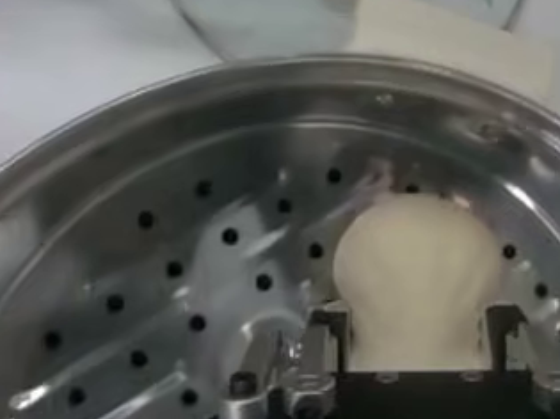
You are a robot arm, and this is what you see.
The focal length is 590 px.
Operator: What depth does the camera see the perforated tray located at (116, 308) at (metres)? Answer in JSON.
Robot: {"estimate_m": 0.242}
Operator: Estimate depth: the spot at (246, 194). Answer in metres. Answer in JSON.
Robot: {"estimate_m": 0.249}
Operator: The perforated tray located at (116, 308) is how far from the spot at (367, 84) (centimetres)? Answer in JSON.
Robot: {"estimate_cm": 13.0}
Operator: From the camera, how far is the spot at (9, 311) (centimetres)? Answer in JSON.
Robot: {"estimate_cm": 23.0}
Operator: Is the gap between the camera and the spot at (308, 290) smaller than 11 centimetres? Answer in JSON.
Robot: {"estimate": false}
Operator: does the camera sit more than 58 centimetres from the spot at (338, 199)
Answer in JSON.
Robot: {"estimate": false}
